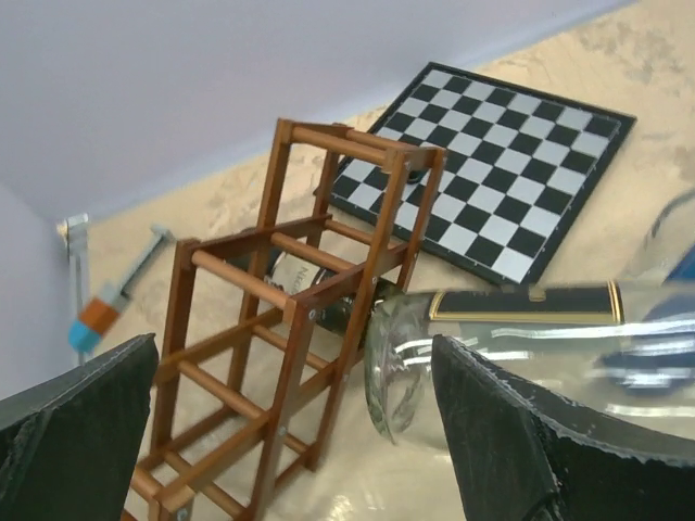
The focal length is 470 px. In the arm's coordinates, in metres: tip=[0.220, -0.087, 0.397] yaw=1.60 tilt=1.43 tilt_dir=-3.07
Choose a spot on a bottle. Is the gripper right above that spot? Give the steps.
Bottle: pixel (652, 352)
Spot straight below the gripper: (398, 497)
Offset right in the image ~ 0.133 m
Offset up in the image ~ 0.014 m
Image right, in the arm's axes = (cos(yaw), sin(yaw)) = (cos(1.60), sin(1.60)) = (-0.029, 1.000)
Image up, in the arm's axes = (-sin(yaw), cos(yaw)) = (-1.000, -0.029)
Move = offset right * image right + offset up * image up = 0.133 * (-0.029, 1.000) + 0.014 * (-1.000, -0.029) = (-0.018, 0.133) m
Target = tip + move = (0.220, -0.087) + (-0.018, 0.133) = (0.202, 0.046) m
Distance to move = sqrt((-0.018)**2 + 0.133**2) = 0.134 m
Lined up (within 0.02 m)? 0.134 >= 0.02, so no
